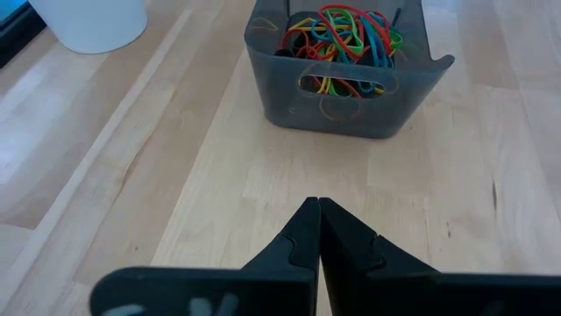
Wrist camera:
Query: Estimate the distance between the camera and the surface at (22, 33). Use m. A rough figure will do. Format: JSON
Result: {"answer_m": 0.31}
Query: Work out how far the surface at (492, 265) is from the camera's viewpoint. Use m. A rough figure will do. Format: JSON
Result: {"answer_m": 0.19}
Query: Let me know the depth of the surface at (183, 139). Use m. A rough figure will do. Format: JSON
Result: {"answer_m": 0.25}
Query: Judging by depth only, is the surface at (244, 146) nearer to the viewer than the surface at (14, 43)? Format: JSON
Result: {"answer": true}
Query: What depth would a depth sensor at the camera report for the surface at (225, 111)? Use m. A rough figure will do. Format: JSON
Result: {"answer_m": 0.26}
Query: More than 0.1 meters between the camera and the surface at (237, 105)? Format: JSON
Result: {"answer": true}
